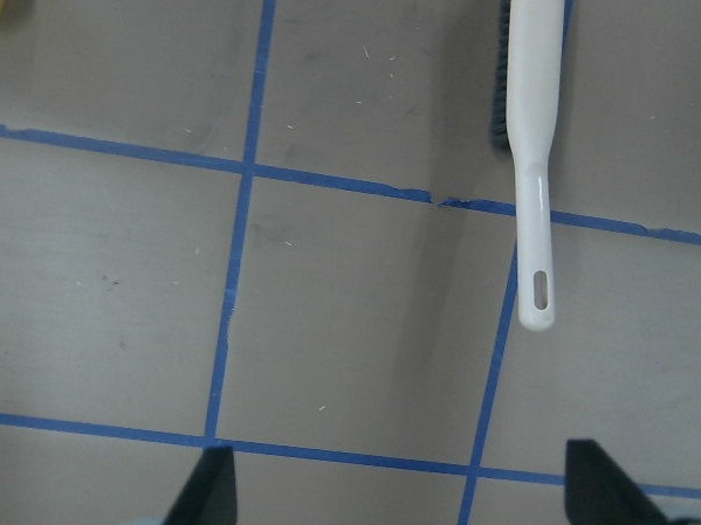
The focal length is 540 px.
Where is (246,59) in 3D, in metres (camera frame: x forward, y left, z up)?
(0.428, 0.082, 0.161)

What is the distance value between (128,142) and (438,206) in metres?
0.26

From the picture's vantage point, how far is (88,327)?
0.45 meters

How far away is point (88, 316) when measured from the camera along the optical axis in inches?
17.76

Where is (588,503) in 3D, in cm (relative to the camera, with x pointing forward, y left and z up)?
(13.1, -5.8, -5.9)

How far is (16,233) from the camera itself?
1.435 ft

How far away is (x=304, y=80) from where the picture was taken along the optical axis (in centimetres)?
43.3

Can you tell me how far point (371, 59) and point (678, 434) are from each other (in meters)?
0.44

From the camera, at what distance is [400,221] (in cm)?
45.5

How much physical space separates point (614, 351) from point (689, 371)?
0.08 m

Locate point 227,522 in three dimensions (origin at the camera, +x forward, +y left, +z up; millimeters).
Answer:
(138, 31, -66)

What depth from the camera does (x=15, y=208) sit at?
434 millimetres

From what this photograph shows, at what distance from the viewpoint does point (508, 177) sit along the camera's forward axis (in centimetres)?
45.4

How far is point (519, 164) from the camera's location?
400mm

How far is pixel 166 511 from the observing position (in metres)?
0.48

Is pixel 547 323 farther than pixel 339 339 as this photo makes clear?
No

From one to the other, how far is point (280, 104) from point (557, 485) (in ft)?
1.38

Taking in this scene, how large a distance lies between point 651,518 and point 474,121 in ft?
1.24

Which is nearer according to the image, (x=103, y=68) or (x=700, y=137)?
(x=103, y=68)

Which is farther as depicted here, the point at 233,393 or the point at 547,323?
the point at 233,393

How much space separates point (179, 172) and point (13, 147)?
129 millimetres

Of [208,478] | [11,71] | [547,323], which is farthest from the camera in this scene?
[11,71]

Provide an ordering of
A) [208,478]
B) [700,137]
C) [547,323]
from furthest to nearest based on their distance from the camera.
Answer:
1. [700,137]
2. [547,323]
3. [208,478]
